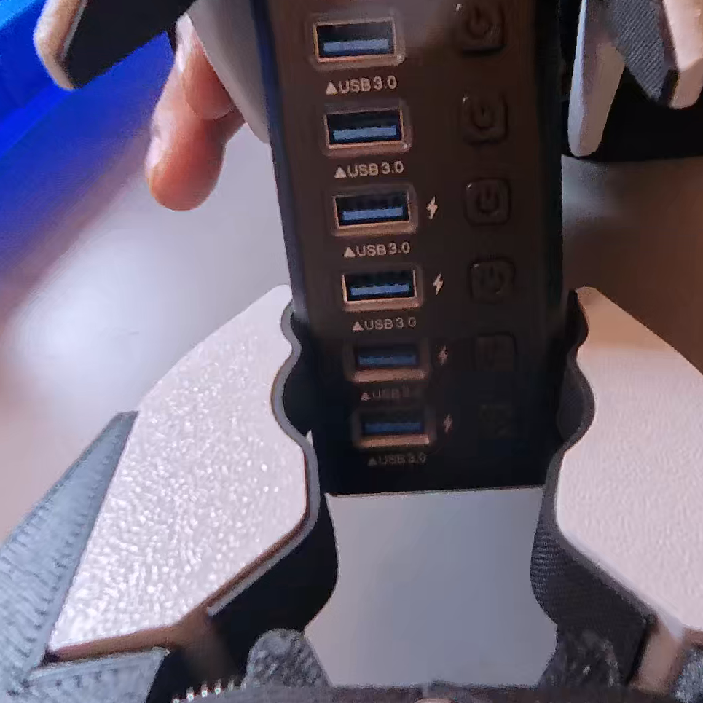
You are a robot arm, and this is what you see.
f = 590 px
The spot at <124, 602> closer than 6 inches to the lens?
Yep.
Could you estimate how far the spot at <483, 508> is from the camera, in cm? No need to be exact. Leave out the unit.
18
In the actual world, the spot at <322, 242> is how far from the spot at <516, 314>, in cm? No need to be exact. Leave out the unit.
4
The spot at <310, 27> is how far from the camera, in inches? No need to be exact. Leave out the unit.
4
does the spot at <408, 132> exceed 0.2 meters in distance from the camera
Nope.
